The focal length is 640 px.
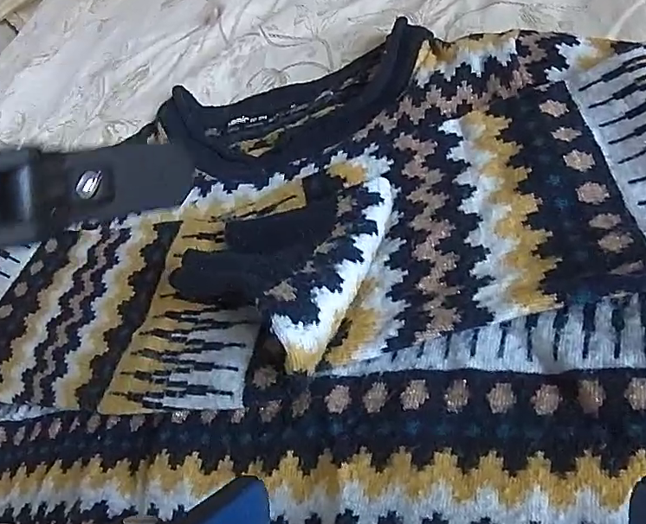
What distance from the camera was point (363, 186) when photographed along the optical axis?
285 millimetres

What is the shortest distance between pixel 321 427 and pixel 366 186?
107 millimetres

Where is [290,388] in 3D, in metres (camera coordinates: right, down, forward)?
(-0.014, 0.053, 0.269)

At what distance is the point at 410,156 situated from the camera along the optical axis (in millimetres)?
312

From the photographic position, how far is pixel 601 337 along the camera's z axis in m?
0.214

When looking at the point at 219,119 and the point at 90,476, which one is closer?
the point at 90,476

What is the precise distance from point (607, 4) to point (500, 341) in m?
0.222

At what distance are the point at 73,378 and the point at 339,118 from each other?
0.204m

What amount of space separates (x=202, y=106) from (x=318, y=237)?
0.210 metres

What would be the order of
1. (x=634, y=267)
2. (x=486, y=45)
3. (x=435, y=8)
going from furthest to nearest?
(x=435, y=8) > (x=486, y=45) > (x=634, y=267)

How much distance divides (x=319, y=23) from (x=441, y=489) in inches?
13.74

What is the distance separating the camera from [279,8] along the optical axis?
494 mm

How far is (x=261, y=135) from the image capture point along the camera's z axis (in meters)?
0.400

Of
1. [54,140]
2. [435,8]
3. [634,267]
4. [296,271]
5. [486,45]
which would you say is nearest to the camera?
[634,267]

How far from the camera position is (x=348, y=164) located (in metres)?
0.329

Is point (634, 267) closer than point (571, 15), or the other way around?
point (634, 267)

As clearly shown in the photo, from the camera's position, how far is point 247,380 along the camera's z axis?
274mm

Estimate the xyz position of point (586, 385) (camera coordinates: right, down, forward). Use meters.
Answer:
(0.090, 0.042, 0.206)

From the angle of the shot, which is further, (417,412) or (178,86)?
(178,86)

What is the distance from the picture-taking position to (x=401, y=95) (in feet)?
1.136

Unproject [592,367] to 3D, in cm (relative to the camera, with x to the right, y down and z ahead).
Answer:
(9.4, 3.6, 20.9)

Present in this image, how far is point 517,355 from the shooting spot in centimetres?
23.0

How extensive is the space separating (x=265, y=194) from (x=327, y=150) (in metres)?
0.042
